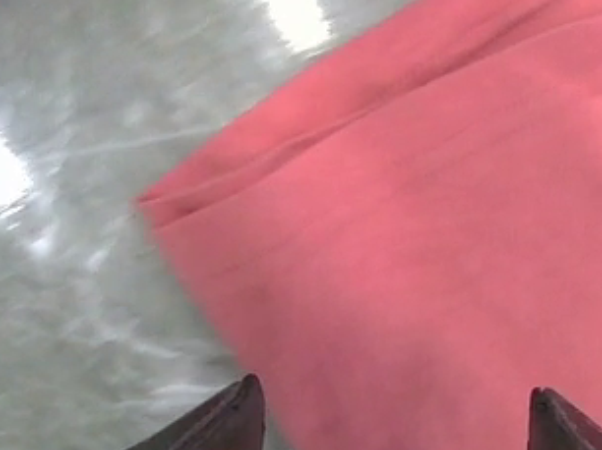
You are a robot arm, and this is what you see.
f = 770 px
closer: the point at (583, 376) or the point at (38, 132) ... point at (38, 132)
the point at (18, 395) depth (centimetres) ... 19.6
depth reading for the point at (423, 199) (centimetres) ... 20.0
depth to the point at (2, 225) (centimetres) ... 18.9
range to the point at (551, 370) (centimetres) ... 21.3
